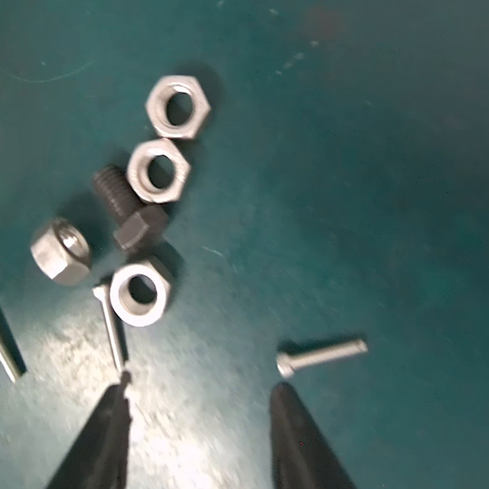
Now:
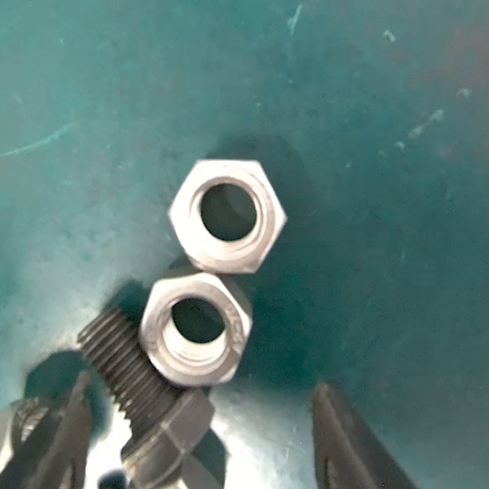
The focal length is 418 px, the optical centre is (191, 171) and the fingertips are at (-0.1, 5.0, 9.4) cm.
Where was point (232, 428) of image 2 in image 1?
[182, 243]
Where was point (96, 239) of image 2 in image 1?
[104, 129]
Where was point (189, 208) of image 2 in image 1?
[157, 104]
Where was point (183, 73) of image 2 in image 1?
[157, 32]
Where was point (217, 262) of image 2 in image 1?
[171, 132]
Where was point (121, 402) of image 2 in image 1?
[115, 211]
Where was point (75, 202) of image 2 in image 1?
[92, 107]
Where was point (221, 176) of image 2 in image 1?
[174, 85]
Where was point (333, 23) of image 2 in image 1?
[242, 4]
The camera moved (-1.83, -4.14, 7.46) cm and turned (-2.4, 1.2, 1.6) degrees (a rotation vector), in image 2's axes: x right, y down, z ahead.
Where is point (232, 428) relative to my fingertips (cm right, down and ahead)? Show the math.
Same point in image 1: (182, 243)
Lens distortion: small
Corrected for the turn = (182, 243) rotated by (2.4, -1.2, -1.6) degrees = (175, 225)
Disparity in y = 225 − 428 = -203 px
Pixels from centre = 225 − 171 = 54 px
Depth = (focal length × move down − pixels from centre × move ahead) ÷ disparity = (418 × (-4.14) − 54 × 7.46) ÷ (-203) = (-1730.52 − 402.84) ÷ (-203) = -2133.36 ÷ (-203) = 10.5 cm
Right of the camera ≈ 1.0 cm
Down from the camera ≈ 6.1 cm
Offset = (right, down, depth) − fingertips = (1.0, 6.1, 10.5) − (-0.1, 5.0, 9.4) = (1.1, 1.1, 1.1) cm
Between the fingers? maybe
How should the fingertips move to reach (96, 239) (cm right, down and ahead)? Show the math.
Same point in image 1: (104, 129)
Lens distortion: small
Corrected for the turn = (104, 129) rotated by (2.4, -1.2, -1.6) degrees = (93, 114)
Disparity in y = 114 − 239 = -125 px
Pixels from centre = 114 − 171 = -57 px
Depth = (focal length × move down − pixels from centre × move ahead) ÷ disparity = (418 × (-4.14) − (-57) × 7.46) ÷ (-125) = (-1730.52 − (-425.22)) ÷ (-125) = -1305.3 ÷ (-125) = 10.4 cm
Right of the camera = (x − centre x) × depth ÷ focal length = (96 − 191) × 10.4 ÷ 418 = -2.4 cm
Down from the camera = (y − centre y) × depth ÷ focal length = (239 − 171) × 10.4 ÷ 418 = 1.7 cm
Offset = (right, down, depth) − fingertips = (-2.4, 1.7, 10.4) − (-0.1, 5.0, 9.4) = (-2.3, -3.3, 1.0) cm
Between the fingers? no
